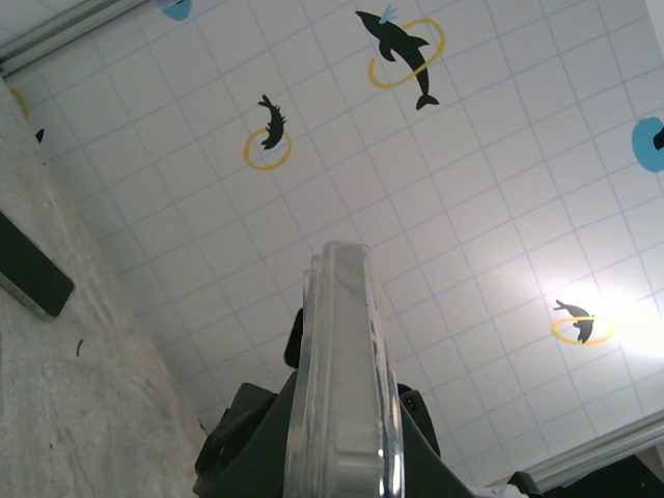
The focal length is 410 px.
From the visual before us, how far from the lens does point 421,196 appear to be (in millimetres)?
683

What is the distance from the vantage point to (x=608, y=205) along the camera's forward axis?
694mm

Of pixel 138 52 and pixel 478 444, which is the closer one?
pixel 138 52

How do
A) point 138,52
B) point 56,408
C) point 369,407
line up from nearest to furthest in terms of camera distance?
1. point 369,407
2. point 56,408
3. point 138,52

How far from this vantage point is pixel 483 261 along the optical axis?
2.310ft

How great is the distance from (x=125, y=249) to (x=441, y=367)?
1.936ft

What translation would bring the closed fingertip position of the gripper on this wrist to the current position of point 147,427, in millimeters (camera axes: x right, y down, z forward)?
(-243, 200, 437)

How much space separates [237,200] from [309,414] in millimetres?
639

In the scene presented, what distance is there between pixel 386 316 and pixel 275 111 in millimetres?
393

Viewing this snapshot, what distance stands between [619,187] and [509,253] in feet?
0.712

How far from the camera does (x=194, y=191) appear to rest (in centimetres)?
67.2

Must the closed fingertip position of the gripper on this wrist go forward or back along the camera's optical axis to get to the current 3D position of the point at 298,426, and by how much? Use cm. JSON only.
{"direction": "back", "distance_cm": 2.8}

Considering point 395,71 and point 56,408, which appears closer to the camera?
point 56,408

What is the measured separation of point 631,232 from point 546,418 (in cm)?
37.0

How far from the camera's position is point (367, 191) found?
0.680m

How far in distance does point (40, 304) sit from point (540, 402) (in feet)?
2.634

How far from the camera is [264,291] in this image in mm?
701

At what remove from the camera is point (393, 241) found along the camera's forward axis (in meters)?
0.694

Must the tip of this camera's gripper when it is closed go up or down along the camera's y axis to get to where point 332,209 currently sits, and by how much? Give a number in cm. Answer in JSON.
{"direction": "up", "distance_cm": 10.3}

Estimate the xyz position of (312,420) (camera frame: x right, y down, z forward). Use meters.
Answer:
(-0.003, 0.027, 0.065)

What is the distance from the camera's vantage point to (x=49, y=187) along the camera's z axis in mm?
564

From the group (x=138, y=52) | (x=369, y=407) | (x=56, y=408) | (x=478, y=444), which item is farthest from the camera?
(x=478, y=444)

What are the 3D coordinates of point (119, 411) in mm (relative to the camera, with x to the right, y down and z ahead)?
(-260, 198, 497)

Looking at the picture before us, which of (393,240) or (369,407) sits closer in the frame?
(369,407)

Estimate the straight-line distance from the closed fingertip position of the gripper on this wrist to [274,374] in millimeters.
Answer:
665

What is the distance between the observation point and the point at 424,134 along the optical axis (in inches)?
26.25

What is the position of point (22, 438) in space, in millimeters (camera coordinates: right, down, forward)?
(-281, 170, 366)
